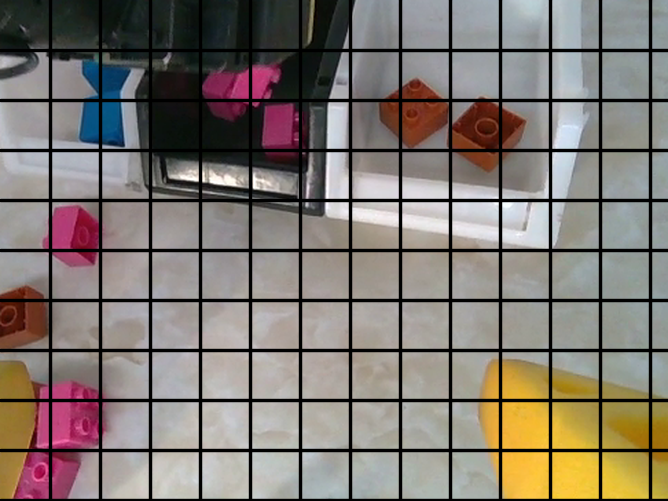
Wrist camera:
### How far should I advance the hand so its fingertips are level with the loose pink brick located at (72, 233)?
23.4 cm

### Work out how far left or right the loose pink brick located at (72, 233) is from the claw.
Left 11.8 cm

